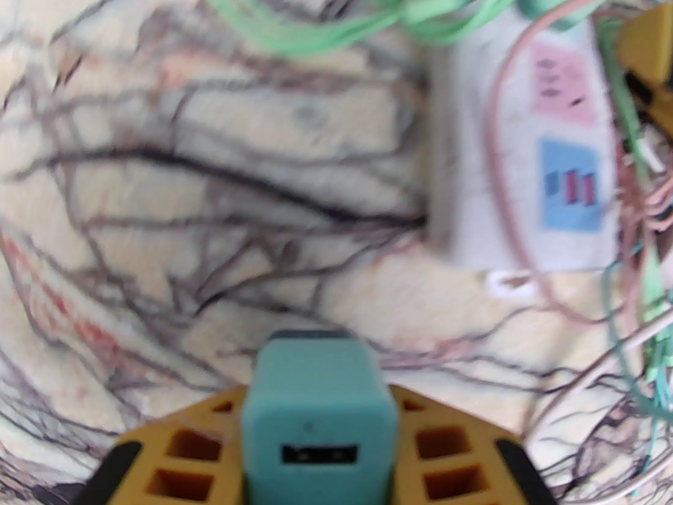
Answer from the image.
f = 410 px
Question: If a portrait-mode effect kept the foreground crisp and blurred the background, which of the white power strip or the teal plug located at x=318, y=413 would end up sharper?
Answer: the teal plug

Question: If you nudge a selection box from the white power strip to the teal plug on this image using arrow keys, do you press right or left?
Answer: left

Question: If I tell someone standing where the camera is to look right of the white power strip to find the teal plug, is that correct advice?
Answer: no

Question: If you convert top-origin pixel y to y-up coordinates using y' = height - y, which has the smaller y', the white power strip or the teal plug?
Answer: the teal plug

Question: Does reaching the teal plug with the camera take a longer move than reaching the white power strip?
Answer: no

